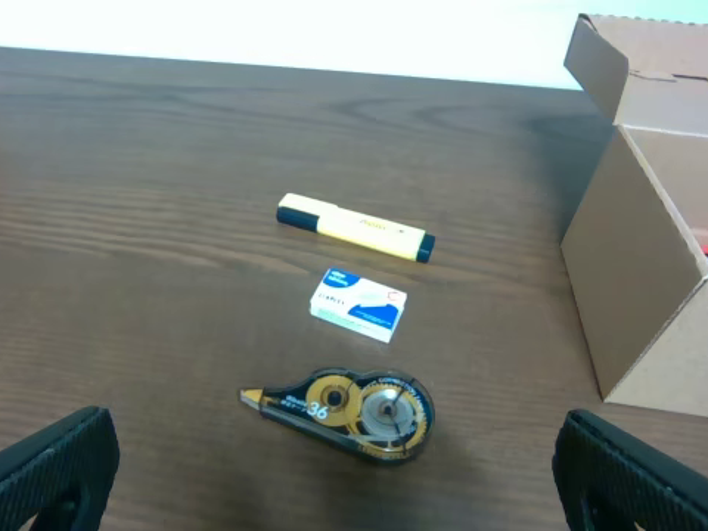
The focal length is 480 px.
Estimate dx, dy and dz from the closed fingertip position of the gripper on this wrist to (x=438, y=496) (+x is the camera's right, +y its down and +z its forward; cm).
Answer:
(4.5, 7.4, 13.0)

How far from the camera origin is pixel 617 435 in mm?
82

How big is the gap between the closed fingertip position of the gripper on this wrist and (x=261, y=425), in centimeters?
16.0

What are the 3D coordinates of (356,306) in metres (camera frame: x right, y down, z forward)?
(0.001, 0.024, 0.289)

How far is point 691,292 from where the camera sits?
0.21 meters

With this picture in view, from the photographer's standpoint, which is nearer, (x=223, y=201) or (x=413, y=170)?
(x=223, y=201)

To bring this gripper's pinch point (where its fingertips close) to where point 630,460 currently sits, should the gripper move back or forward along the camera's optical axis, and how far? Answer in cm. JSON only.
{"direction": "back", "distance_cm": 2.0}

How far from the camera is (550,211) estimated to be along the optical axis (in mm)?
399

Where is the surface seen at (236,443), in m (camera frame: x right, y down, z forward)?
(-0.059, 0.088, 0.235)

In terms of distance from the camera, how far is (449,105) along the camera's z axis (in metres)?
0.53

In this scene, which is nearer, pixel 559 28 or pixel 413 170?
pixel 413 170

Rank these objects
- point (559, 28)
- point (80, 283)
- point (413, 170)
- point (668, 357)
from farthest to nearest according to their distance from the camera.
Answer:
point (559, 28) > point (413, 170) > point (80, 283) > point (668, 357)

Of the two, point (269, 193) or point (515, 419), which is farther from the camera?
point (269, 193)

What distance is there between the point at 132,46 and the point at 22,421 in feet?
1.64

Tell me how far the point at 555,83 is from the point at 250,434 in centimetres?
54.5

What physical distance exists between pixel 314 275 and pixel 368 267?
38mm

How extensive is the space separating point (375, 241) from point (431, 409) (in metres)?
0.13

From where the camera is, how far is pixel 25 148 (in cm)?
41.3

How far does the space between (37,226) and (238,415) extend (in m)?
0.22

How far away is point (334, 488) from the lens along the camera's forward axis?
223mm

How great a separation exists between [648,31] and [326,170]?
273mm

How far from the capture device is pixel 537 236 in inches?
14.68

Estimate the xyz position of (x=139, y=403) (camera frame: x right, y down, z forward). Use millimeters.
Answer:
(-113, 72, 245)

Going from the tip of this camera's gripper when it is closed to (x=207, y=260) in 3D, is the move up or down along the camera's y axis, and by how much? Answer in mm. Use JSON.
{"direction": "up", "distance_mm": 38}

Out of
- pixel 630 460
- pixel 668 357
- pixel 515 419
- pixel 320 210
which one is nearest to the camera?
pixel 630 460

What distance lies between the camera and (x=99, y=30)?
22.15 inches

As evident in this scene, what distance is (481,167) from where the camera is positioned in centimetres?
44.2
